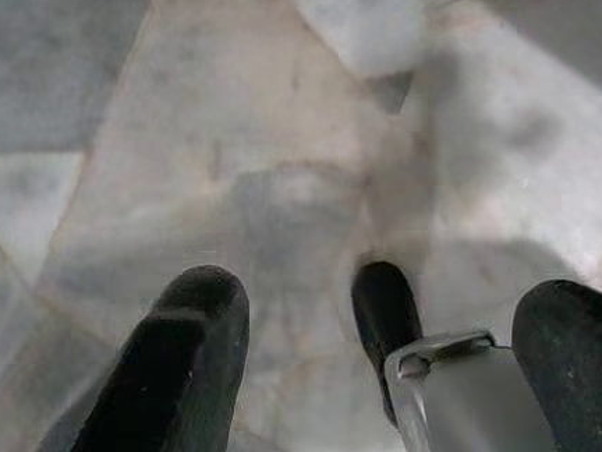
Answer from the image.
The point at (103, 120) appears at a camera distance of 69 cm.
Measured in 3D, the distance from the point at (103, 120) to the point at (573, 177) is 55 cm.
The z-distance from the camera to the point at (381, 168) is 66 cm.
